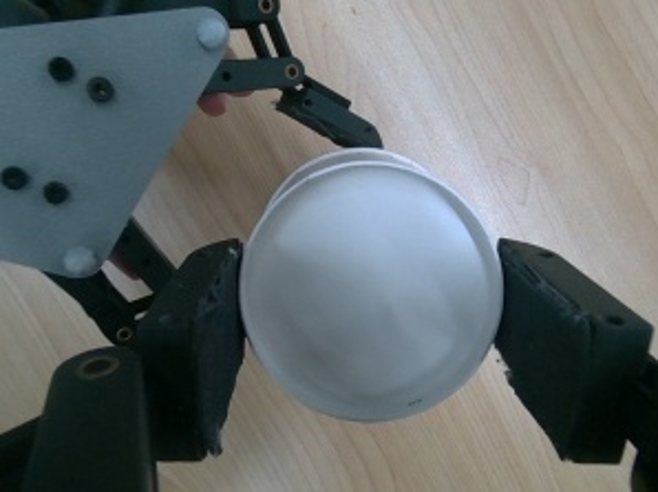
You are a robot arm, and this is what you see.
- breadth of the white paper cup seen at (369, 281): 50 mm
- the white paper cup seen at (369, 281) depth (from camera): 90 mm
